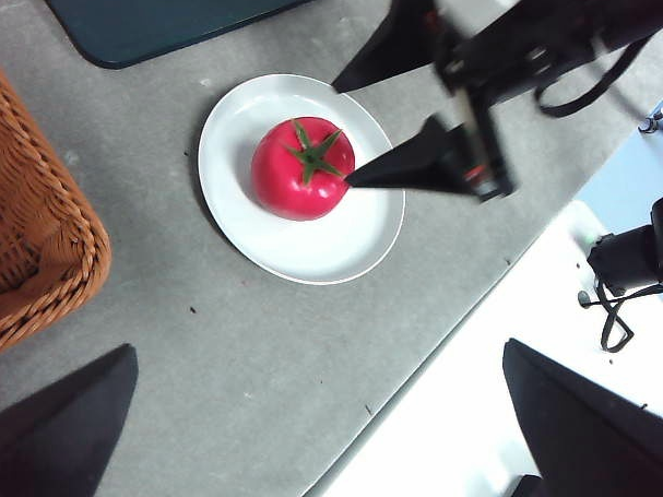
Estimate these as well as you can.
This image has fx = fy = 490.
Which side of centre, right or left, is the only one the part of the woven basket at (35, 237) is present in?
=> left
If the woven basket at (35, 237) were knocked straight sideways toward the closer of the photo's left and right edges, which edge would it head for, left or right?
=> left
